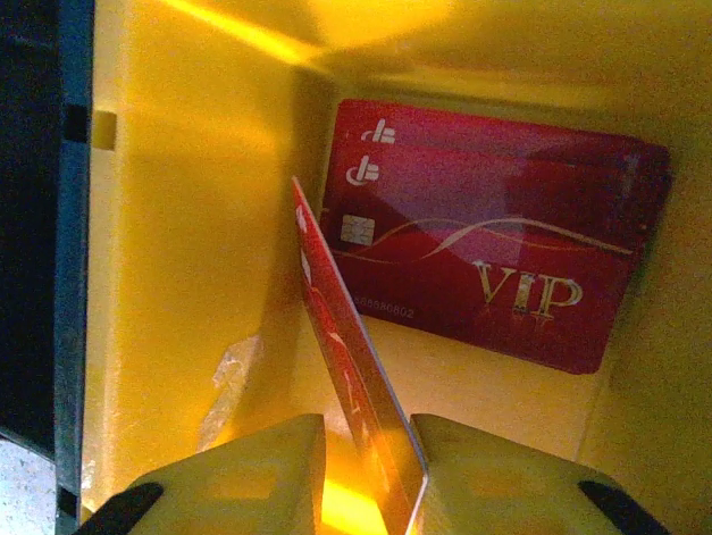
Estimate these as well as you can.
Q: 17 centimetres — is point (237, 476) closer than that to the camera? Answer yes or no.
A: yes
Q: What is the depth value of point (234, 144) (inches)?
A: I'd estimate 4.0 inches.
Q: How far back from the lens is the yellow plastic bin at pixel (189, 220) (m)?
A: It's roughly 0.098 metres from the lens.
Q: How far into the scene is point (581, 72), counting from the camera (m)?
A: 0.091 metres from the camera.
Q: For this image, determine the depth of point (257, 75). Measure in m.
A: Depth: 0.102 metres.
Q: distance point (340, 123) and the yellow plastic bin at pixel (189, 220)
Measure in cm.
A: I get 5.7 centimetres.
